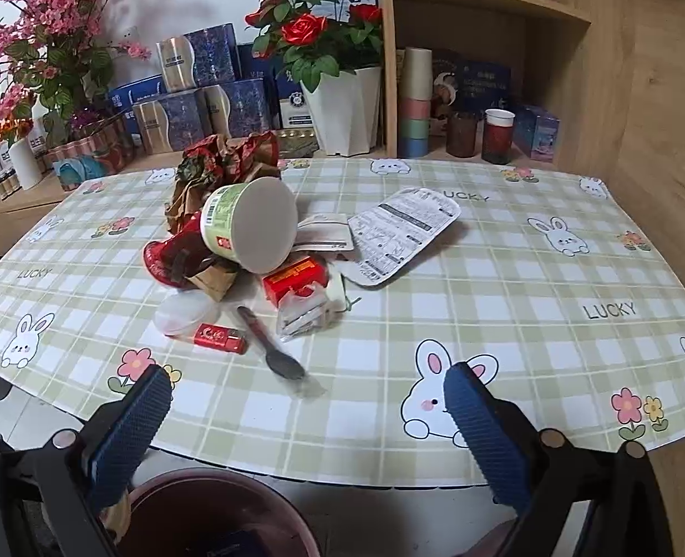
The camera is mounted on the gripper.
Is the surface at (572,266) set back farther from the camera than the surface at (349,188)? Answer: no
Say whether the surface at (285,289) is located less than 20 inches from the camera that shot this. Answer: yes
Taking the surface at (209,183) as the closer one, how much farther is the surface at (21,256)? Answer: 3.2 inches
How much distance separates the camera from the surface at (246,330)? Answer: 12.1 inches
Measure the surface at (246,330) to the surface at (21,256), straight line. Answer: 21.0 inches
